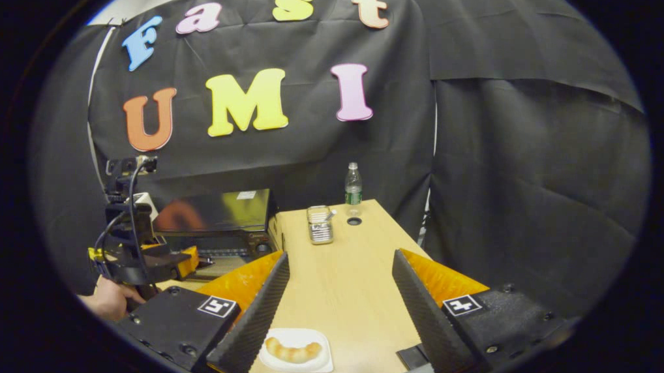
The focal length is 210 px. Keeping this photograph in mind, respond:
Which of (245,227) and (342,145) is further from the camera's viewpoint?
(342,145)

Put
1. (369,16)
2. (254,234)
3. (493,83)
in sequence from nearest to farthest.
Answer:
(254,234), (493,83), (369,16)

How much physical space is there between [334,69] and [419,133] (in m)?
0.579

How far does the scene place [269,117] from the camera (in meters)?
0.838

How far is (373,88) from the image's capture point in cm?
89.4

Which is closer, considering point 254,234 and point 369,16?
point 254,234

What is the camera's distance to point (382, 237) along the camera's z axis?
0.663 m

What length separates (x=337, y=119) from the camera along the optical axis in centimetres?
90.9

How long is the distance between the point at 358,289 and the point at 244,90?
936 millimetres

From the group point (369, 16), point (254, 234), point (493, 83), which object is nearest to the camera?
point (254, 234)

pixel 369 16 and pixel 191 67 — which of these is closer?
pixel 191 67

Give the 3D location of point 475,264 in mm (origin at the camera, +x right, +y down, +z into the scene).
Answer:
(742, 481, 833)

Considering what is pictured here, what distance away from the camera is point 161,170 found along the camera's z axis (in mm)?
696

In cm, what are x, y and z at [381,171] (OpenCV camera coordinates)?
(25.3, -8.7, 105.7)

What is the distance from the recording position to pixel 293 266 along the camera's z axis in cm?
55.3

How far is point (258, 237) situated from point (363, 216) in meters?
0.471

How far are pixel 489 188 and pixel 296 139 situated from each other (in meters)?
0.914

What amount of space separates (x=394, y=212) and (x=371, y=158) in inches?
15.93

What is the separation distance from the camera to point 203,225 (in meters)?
0.415

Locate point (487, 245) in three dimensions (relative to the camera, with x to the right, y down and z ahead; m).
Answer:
(0.743, 0.341, 0.768)

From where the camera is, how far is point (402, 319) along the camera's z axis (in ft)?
1.155

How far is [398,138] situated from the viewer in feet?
3.342

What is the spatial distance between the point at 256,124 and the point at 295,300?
77.2 centimetres
